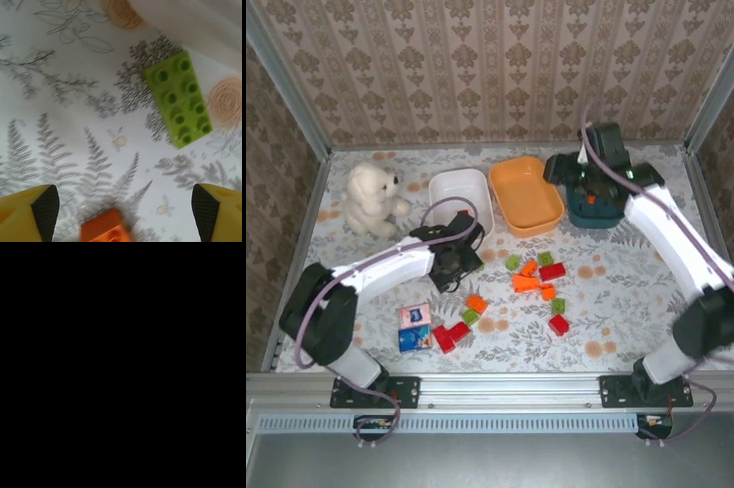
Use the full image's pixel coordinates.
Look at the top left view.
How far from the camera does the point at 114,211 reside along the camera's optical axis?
154mm

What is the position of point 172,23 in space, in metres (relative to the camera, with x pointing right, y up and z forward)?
(0.035, 0.066, 0.131)

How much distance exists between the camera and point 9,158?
0.132 meters

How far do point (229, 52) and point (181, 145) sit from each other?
7.7cm

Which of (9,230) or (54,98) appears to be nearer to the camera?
(9,230)

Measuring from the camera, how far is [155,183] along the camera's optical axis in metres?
0.159

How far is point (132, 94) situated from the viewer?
5.43 inches

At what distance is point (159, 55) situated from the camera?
13.5 centimetres

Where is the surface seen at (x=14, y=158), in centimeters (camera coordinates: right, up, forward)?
(-7.2, -2.6, 13.2)

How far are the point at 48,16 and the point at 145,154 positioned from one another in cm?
11.3

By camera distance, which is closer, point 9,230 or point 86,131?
point 9,230

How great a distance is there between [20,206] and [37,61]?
0.283 feet

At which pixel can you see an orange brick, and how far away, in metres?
(104, 229), 0.141 metres

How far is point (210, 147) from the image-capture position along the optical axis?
16.1cm

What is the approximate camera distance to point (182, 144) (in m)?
0.143

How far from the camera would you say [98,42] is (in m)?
0.126

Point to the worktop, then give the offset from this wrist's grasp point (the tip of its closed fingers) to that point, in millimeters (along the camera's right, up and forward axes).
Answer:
[34, 126], offset (-59, 31, 37)

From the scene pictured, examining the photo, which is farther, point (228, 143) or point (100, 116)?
point (228, 143)

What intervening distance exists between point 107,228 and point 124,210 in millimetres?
23

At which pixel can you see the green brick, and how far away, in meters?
(177,98), 0.133 meters
